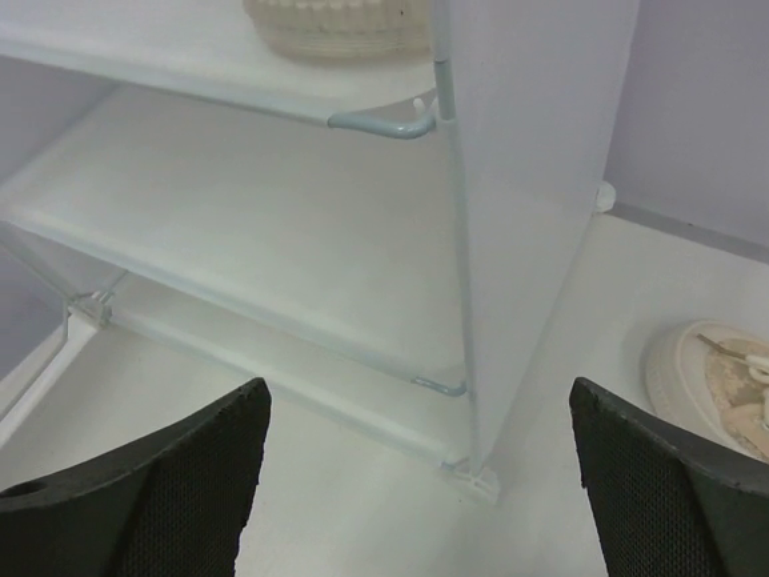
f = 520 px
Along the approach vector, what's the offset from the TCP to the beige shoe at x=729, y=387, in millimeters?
107 mm
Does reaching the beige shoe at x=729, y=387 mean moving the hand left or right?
right
